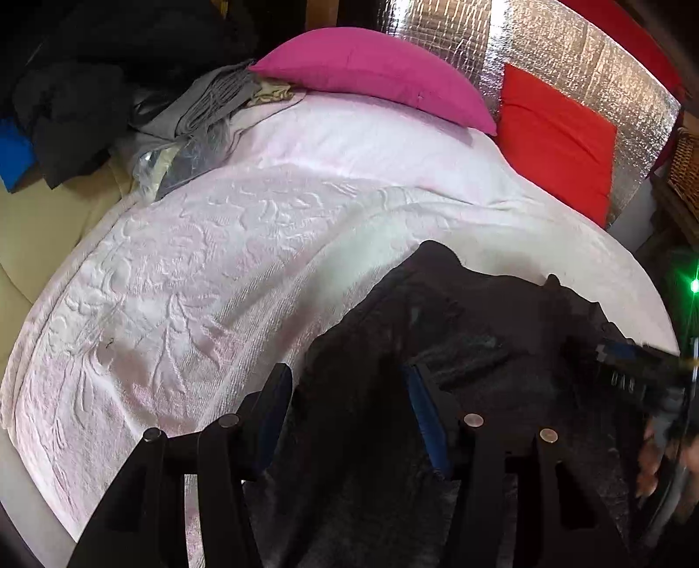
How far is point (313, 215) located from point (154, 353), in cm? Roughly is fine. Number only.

21

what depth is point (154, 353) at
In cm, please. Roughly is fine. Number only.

18

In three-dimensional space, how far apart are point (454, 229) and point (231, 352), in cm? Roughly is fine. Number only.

27

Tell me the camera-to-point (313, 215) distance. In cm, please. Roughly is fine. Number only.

28

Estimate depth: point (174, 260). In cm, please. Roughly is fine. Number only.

24

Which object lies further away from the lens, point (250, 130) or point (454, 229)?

point (250, 130)

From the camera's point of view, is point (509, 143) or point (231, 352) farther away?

point (509, 143)

